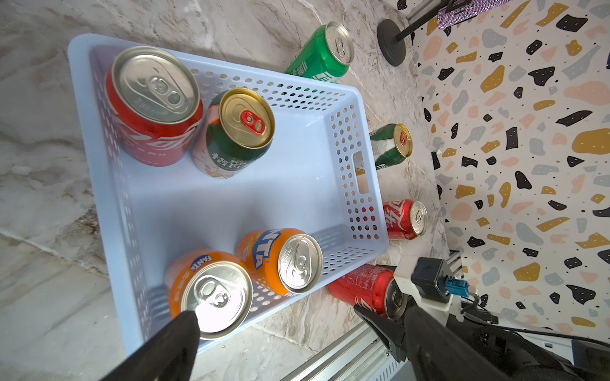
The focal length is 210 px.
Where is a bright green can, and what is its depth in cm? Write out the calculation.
Location: (322, 60)
Endpoints: (306, 43), (345, 72)
Apparent span = √((345 − 306)² + (72 − 43)²) = 49 px
Actual span ≈ 6.5 cm
Distance = focal length × actual span ÷ apparent span = 210 × 6.5 ÷ 49 = 27.9 cm
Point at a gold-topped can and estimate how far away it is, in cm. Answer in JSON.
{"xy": [233, 139], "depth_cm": 18.7}
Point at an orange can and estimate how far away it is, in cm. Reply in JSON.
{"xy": [280, 254], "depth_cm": 20.1}
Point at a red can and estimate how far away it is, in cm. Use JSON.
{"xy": [369, 289], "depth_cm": 30.1}
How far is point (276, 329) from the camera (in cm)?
31.1
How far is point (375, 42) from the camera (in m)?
0.544
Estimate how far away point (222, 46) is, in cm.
31.0
